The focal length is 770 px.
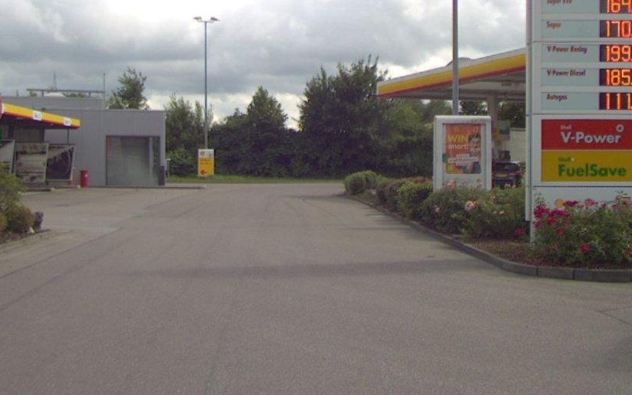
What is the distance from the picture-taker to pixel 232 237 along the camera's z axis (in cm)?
1544

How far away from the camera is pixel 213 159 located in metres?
59.0

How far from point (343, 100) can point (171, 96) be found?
1445cm

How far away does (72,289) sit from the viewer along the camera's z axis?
340 inches

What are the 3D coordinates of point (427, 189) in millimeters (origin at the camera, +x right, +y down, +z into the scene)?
(2928, -206, 20836)

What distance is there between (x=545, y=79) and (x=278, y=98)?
51.1 m

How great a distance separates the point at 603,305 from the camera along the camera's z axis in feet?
29.6

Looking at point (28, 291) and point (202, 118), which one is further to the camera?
point (202, 118)

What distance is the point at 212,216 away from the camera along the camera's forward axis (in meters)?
21.5

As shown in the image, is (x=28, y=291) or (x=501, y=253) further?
(x=501, y=253)

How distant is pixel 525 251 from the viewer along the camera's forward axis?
42.1 ft

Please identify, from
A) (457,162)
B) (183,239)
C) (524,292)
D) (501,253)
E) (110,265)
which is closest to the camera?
(524,292)

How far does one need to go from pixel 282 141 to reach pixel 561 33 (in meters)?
50.6

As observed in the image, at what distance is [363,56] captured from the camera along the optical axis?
211ft

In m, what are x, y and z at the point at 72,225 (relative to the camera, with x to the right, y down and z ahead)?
(-5.63, 0.63, 17.26)

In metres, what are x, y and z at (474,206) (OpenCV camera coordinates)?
(3.10, 0.16, 15.56)

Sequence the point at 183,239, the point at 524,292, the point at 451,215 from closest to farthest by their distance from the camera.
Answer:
the point at 524,292 → the point at 183,239 → the point at 451,215

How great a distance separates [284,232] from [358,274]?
6256 mm

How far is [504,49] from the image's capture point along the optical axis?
31594 mm

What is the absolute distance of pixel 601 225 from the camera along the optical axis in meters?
11.9

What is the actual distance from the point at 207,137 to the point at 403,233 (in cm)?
4823

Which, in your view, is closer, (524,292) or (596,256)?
(524,292)

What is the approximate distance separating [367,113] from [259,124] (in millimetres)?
8957
